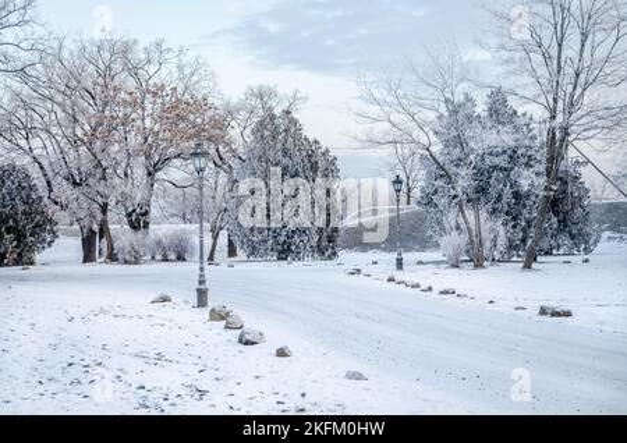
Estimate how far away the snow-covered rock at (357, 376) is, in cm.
793.2
